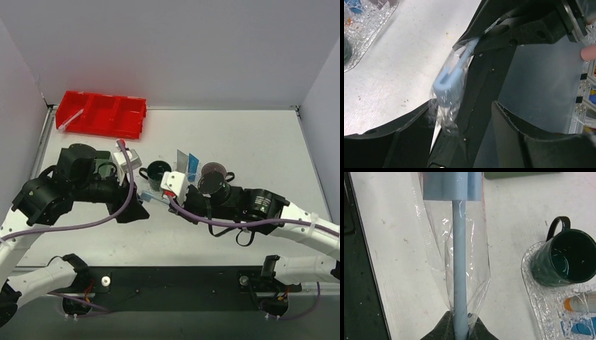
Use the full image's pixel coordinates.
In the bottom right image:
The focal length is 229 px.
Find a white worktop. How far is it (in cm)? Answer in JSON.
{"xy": [391, 267], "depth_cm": 40.2}
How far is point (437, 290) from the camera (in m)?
0.407
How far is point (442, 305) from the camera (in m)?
0.406
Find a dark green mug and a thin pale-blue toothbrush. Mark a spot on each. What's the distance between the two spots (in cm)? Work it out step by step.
Dark green mug: at (568, 258), depth ~ 42.9 cm
Thin pale-blue toothbrush: at (459, 267), depth ~ 10.2 cm
Difference across the image ~ 20.3 cm
Depth difference = 42.9 - 10.2 = 32.7 cm
Total distance = sqrt(difference across the image**2 + depth difference**2) = sqrt(20.3**2 + 32.7**2) = 38.5 cm
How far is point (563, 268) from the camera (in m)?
0.433
